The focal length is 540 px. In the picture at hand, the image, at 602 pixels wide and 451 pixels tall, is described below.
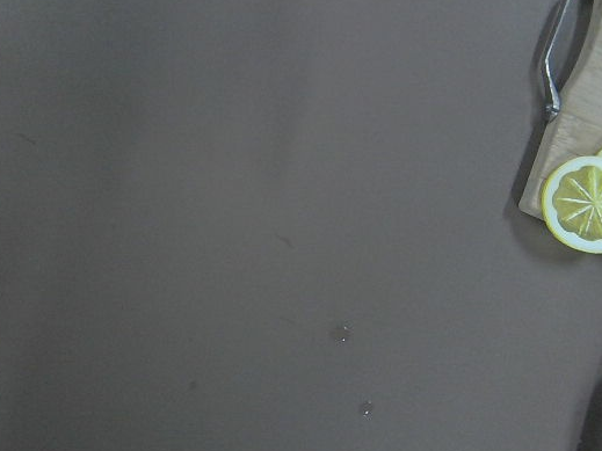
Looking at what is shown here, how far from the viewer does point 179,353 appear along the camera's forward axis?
0.32 meters

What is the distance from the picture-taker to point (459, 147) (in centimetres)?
33.9

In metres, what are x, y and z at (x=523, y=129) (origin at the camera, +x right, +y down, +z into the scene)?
(0.143, -0.062, 0.342)

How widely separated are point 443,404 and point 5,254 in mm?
275

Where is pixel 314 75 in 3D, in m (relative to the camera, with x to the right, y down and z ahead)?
(0.009, -0.095, 0.339)

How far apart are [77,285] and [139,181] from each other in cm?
7.1

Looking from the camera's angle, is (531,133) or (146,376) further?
(531,133)

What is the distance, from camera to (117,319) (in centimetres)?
32.3

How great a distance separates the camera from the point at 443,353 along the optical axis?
1.077 feet

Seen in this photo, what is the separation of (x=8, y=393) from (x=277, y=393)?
0.15m

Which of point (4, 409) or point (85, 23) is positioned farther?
point (85, 23)

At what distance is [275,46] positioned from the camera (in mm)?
340

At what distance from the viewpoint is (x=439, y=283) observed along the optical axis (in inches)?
13.06

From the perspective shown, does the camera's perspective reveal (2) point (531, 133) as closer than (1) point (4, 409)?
No

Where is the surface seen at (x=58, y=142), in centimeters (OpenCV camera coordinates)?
(-14.7, -5.1, 33.0)

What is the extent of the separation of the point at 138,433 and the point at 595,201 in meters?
0.30

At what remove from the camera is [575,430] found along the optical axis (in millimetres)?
327

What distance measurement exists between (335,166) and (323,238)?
46 mm

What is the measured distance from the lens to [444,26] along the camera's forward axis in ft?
1.13

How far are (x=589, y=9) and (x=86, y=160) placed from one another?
0.34m

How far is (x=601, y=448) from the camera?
32.7 centimetres
